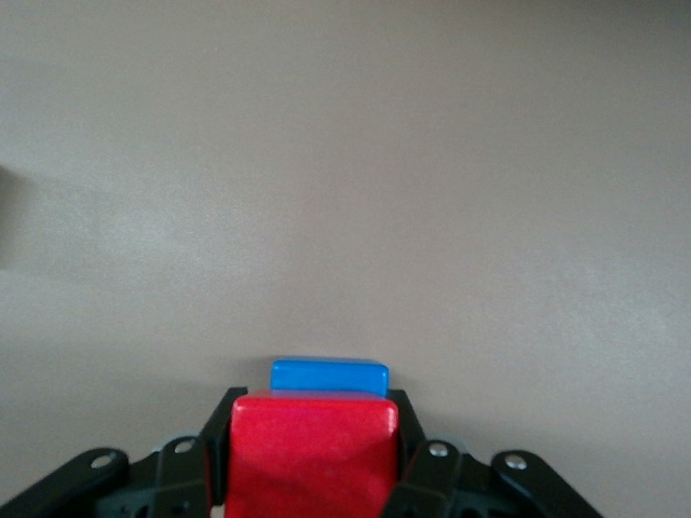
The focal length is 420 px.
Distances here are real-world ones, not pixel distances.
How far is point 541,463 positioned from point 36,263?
9.78 inches

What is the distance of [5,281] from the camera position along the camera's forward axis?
0.712ft

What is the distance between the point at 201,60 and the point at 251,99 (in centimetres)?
3.9

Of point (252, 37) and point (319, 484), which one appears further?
point (252, 37)

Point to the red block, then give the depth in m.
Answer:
(312,454), 0.124 m

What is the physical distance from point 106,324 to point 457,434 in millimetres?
193

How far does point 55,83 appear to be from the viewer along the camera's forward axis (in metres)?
0.24

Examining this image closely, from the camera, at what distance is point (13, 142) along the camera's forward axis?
0.754 feet

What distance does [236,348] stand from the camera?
0.718 ft

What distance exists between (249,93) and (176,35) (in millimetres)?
58

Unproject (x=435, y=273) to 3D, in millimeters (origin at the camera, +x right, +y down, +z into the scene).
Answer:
(48, 7, 232)

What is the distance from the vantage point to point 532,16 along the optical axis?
0.862 feet

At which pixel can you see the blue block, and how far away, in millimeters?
[329, 377], 174 millimeters

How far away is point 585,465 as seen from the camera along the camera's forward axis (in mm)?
220

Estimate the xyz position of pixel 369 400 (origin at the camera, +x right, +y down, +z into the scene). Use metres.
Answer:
(0.007, 0.044, 0.130)

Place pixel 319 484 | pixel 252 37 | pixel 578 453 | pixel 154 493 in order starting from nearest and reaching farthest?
pixel 154 493 < pixel 319 484 < pixel 578 453 < pixel 252 37

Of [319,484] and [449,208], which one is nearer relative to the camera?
[319,484]

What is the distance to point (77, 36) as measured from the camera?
243 millimetres

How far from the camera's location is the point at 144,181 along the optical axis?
0.757ft
